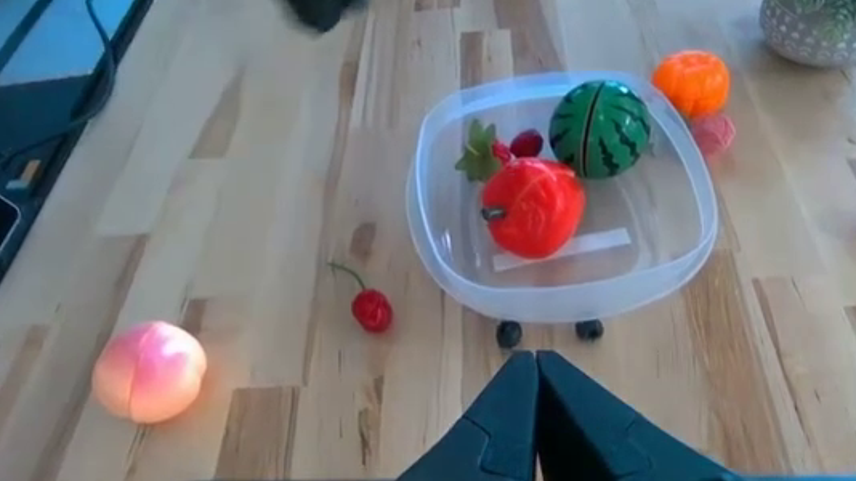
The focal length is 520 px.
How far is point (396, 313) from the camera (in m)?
0.318
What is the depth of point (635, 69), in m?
0.429
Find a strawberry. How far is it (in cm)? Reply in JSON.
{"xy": [484, 153], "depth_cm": 35.1}
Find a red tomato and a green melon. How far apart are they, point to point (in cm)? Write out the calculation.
Red tomato: at (532, 206), depth ≈ 30.1 cm
Green melon: at (597, 119), depth ≈ 32.0 cm
Difference in the image plane ≈ 7.0 cm
Depth difference = 32.0 - 30.1 = 1.9 cm
Straight-line distance = √(difference in the image plane² + depth difference²) = √(7.0² + 1.9²) = 7.3 cm
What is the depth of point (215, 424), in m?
0.288
